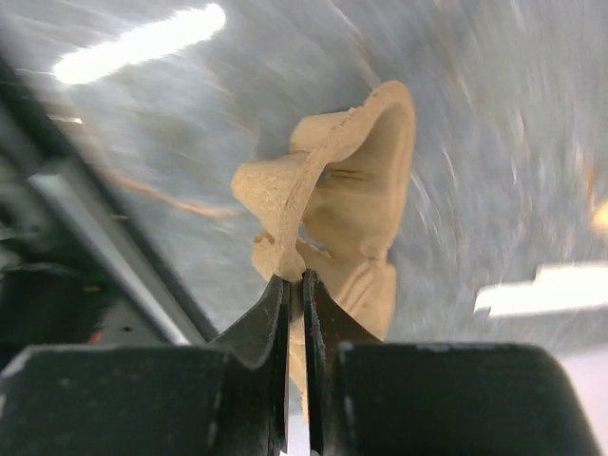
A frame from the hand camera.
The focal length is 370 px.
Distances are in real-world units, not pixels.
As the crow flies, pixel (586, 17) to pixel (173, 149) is 21 centimetres.
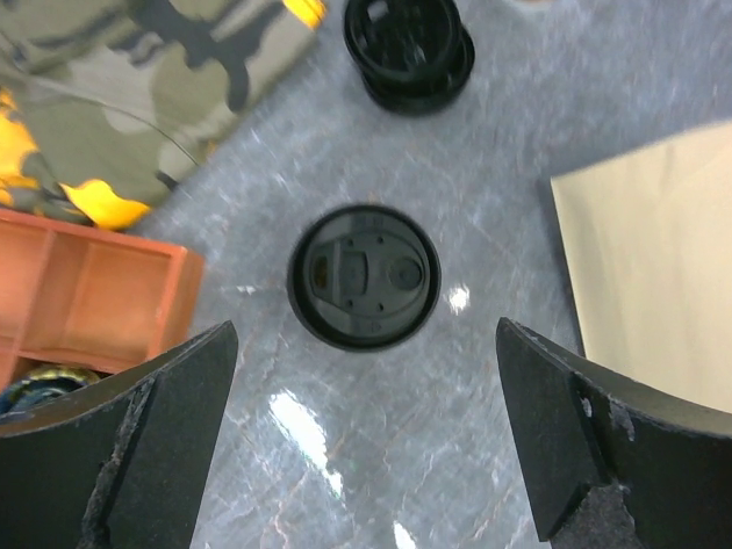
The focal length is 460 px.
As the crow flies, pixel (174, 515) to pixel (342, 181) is 30 centimetres.
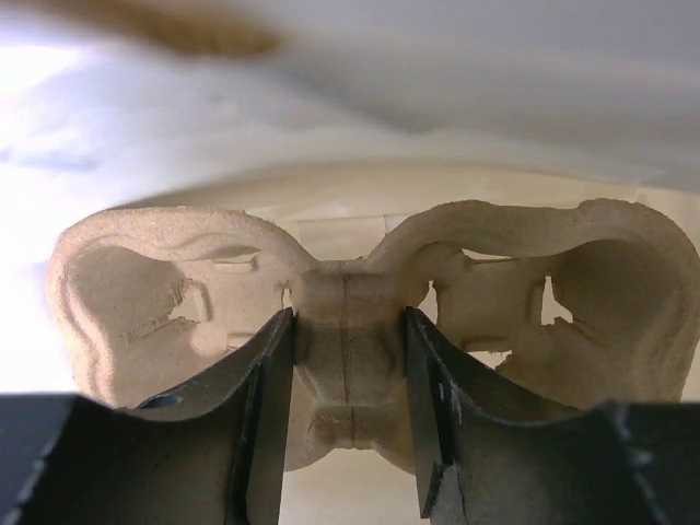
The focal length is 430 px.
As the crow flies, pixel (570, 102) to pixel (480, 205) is 15 centimetres.
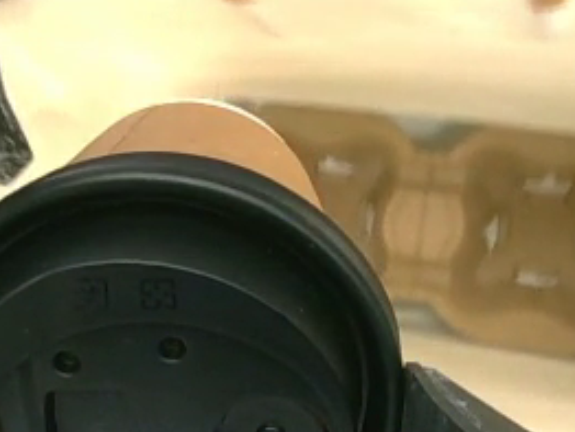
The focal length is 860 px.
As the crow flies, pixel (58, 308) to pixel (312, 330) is 4 centimetres.
